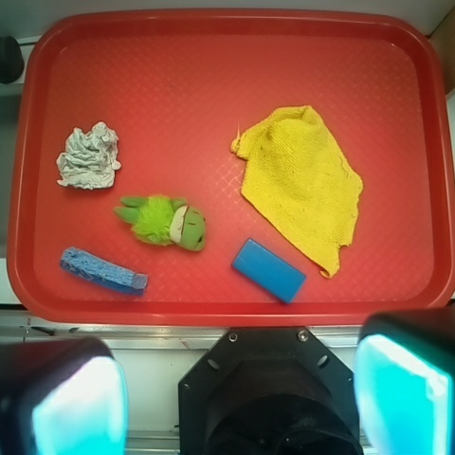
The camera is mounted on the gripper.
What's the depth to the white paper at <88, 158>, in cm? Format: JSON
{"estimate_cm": 27.8}
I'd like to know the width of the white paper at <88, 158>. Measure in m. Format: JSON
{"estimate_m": 0.051}
